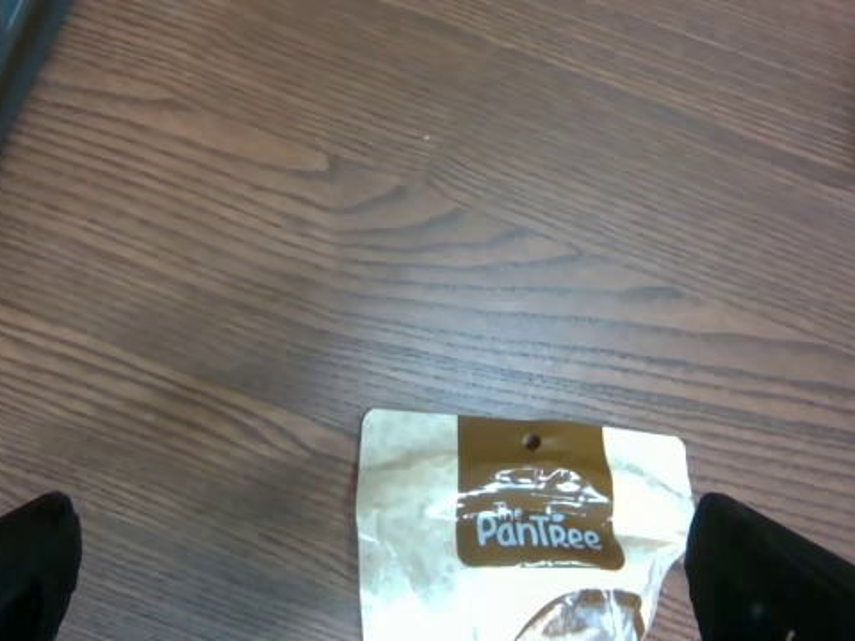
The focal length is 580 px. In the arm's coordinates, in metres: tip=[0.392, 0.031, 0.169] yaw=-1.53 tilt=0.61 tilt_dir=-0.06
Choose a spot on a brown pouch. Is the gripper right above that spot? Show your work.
Brown pouch: pixel (524, 515)
Going straight down, the gripper lands at: (343, 449)
Gap right in the picture ≈ 0.077 m
Gap up in the picture ≈ -0.026 m
Picture right, in the arm's axes = (cos(yaw), sin(yaw)) = (cos(-1.53), sin(-1.53)) = (0.041, -0.999)
Picture up, in the arm's axes = (-sin(yaw), cos(yaw)) = (0.999, 0.041)
Move = gap right · picture right + gap up · picture up = 0.077 · (0.041, -0.999) + (-0.026) · (0.999, 0.041) = (-0.023, -0.078) m
Target = tip + move = (0.392, 0.031) + (-0.023, -0.078) = (0.369, -0.047) m
Length of the move = √((-0.023)² + (-0.078)²) = 0.081 m
Lined up (within 0.02 m)? 0.081 ≥ 0.02, so no
